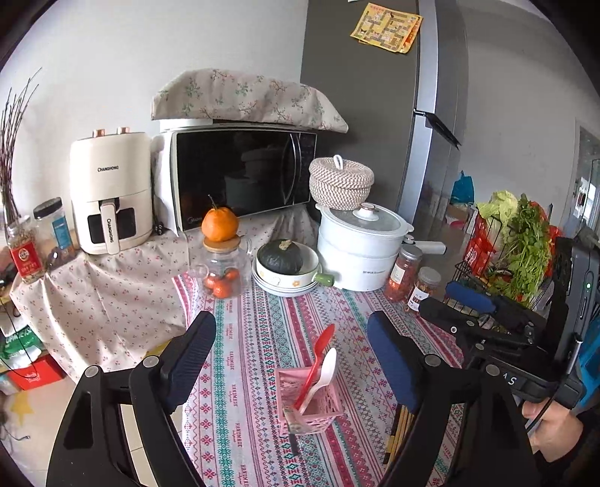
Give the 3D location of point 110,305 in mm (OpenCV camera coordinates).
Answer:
(-501, 146, 470)

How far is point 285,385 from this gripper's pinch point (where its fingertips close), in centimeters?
23.2

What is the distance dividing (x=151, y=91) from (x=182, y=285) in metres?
0.69

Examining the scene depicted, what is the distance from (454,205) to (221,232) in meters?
2.84

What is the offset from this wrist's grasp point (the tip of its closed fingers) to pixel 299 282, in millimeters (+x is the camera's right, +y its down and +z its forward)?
(15, 32, 390)

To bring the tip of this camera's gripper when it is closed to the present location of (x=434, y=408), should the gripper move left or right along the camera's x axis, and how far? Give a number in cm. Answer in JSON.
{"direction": "right", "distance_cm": 4.6}

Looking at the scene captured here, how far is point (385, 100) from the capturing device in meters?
0.64

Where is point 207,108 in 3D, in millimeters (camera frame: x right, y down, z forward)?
(-183, -307, 396)

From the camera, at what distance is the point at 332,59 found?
70.5 centimetres

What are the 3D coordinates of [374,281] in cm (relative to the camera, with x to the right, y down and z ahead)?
(20.9, 7.5, 56.7)

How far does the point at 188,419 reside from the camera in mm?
264

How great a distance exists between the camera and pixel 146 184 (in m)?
0.49

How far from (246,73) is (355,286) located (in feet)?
2.01

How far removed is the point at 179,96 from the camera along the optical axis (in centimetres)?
33.7

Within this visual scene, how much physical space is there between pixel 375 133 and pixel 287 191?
397 millimetres

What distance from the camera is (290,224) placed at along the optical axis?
0.85 meters

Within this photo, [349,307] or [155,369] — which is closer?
[155,369]

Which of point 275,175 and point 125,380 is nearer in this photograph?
point 125,380

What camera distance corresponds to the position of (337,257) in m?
0.56

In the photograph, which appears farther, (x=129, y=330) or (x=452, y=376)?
(x=129, y=330)

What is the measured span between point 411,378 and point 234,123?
1.957 feet

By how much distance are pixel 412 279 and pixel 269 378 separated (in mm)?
409

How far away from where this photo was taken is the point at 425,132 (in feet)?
1.92

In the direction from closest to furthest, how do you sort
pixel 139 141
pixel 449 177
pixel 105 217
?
pixel 105 217
pixel 139 141
pixel 449 177

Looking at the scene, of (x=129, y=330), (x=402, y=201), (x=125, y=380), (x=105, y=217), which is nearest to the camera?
(x=125, y=380)

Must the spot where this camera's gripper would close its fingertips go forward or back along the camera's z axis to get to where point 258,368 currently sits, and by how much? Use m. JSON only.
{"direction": "forward", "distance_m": 0.244}

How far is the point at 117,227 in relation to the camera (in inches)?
15.80
